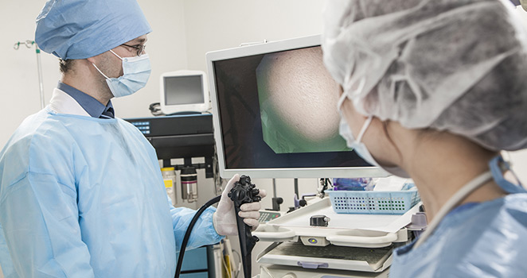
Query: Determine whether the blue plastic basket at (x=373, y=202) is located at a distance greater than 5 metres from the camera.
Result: No
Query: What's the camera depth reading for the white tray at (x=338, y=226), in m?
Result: About 2.04 metres
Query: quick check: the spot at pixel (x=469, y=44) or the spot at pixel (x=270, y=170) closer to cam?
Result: The spot at pixel (x=469, y=44)
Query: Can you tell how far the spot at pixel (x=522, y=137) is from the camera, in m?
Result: About 1.27 metres
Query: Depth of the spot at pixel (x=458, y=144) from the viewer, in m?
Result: About 1.30 metres
